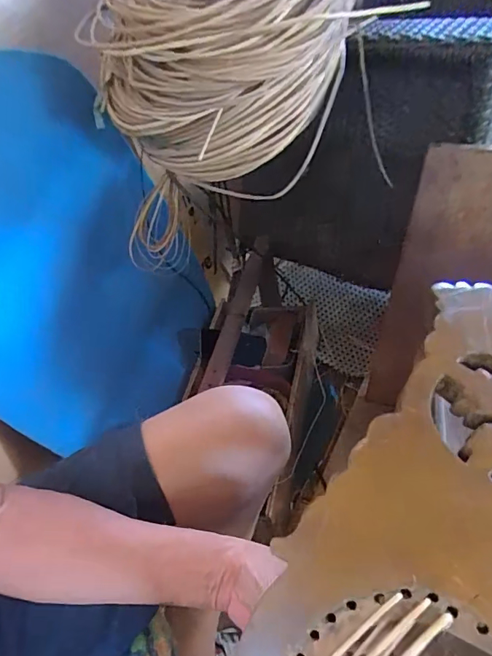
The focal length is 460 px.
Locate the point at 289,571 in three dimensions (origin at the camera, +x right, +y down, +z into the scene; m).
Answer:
(0.027, 0.163, 0.279)

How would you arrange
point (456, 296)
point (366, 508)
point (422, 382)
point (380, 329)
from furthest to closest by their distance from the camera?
point (380, 329) → point (456, 296) → point (422, 382) → point (366, 508)

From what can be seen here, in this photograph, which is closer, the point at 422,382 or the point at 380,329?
the point at 422,382

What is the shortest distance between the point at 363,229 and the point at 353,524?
2.439 ft

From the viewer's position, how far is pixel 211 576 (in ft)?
1.125

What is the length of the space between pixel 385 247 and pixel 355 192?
0.123 metres

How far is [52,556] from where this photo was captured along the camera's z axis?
0.339 metres

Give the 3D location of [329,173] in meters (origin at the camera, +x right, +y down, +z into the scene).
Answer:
(0.140, -0.257, 0.899)

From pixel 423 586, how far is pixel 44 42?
2.889 ft

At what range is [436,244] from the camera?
0.812m

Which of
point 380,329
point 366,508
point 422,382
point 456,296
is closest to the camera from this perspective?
point 366,508

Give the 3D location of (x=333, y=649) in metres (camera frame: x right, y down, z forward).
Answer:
(0.052, 0.197, 0.252)

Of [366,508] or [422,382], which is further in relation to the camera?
[422,382]

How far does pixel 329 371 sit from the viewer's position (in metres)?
1.100

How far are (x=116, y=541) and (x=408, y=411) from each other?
0.253 m

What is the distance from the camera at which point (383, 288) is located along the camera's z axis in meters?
0.998

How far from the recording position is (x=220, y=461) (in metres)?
0.432

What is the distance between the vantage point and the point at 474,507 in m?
0.283

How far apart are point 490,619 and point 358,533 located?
8.1 cm

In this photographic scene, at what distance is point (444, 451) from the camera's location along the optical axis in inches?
11.90

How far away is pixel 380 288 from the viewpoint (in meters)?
0.999

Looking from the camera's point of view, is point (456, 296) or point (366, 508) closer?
point (366, 508)

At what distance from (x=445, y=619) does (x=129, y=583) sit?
0.783 feet
